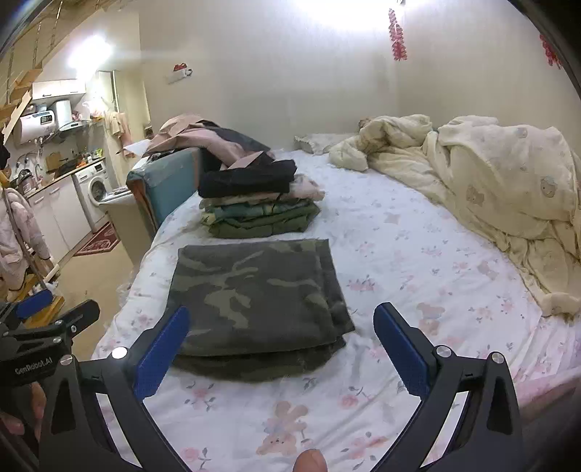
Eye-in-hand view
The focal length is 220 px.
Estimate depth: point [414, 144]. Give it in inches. approximately 33.1 in
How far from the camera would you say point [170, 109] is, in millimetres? approximately 1398 mm
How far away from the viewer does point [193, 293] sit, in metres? approximately 0.317 m
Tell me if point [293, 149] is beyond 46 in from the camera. yes
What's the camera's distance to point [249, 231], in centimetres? approximately 56.7 cm
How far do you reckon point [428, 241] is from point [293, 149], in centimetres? approximately 141.0 cm
